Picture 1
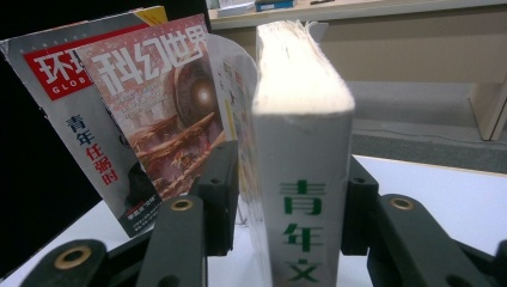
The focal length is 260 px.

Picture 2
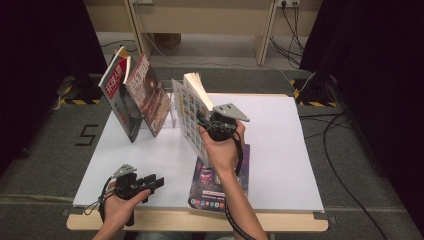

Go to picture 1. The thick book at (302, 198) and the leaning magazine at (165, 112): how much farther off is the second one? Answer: The leaning magazine at (165, 112) is 253mm farther back.
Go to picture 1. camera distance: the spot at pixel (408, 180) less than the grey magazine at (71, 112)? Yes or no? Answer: No.
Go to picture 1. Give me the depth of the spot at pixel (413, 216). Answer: Estimated at 64mm.
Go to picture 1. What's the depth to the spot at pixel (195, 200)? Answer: I'd estimate 71mm.
